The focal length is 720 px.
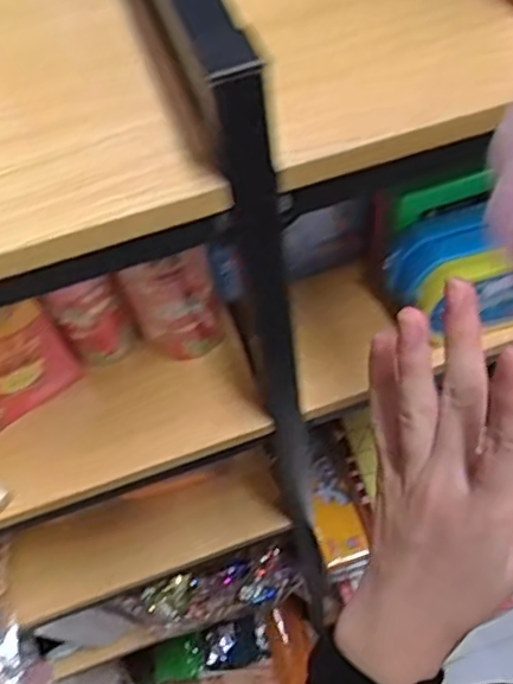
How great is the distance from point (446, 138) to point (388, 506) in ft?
0.574

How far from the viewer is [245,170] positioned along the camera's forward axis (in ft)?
1.084

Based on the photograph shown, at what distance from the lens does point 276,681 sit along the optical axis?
1.259 meters

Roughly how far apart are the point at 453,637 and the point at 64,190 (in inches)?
10.50

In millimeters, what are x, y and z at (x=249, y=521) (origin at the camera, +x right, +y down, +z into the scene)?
(-7, 200, 786)

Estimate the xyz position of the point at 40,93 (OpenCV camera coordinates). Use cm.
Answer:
(-10.7, -12.3, 38.1)

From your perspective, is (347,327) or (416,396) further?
(347,327)

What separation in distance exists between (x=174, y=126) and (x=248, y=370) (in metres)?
0.259

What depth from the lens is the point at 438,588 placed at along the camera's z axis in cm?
28.6

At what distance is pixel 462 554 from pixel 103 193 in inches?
8.96

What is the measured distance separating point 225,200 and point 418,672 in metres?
0.229

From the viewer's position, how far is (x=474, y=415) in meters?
0.273

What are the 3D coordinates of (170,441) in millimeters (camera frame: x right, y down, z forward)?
(-66, 79, 562)

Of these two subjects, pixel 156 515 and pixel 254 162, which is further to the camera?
pixel 156 515

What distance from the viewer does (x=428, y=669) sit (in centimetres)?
29.4

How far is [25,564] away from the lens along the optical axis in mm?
748

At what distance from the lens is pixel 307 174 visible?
34.5 centimetres

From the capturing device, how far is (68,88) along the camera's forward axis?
380 millimetres

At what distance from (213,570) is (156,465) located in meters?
0.382

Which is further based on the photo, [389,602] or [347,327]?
[347,327]

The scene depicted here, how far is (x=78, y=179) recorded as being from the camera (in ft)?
1.151

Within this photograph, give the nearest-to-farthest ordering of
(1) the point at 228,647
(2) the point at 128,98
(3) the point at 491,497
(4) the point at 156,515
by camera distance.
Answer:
(3) the point at 491,497, (2) the point at 128,98, (4) the point at 156,515, (1) the point at 228,647

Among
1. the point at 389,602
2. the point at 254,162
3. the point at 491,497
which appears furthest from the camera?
the point at 254,162
